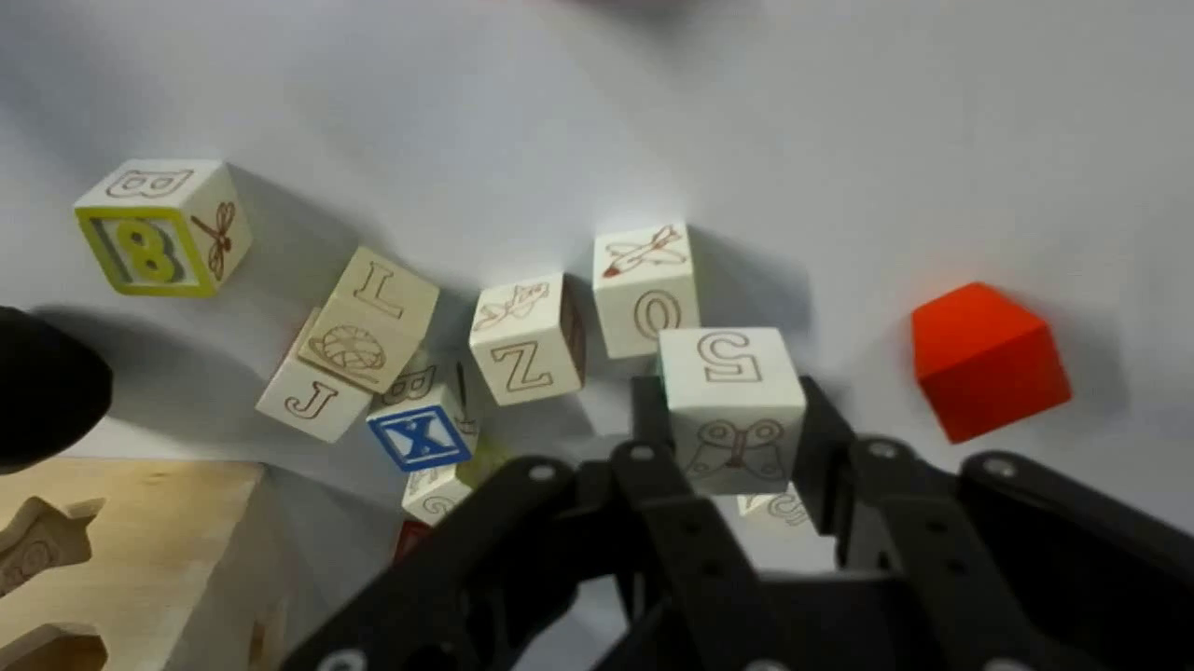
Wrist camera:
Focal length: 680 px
Query: Checking: how far is the red block from my camera right now? Reply in plain English.
Result: Around 0.216 m.
Query: Determine whether the pale wooden square is narrower than 0.06 m.
Result: Yes.
Query: In this picture, how far from the camera is the pale wooden square? Reply in plain English.
Result: Somewhere near 0.161 m.
